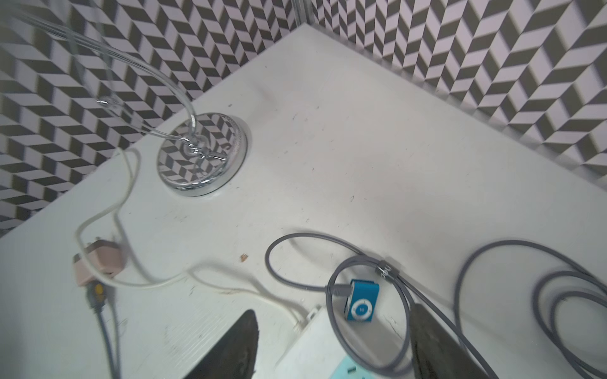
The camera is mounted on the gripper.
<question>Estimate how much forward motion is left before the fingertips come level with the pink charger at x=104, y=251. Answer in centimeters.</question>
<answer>16.4 centimeters.</answer>
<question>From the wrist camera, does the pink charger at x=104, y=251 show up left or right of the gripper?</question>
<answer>Left.</answer>
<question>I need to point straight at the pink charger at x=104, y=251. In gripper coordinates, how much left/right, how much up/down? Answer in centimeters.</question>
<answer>Left: 29.9 centimeters, down: 10.4 centimeters.</answer>
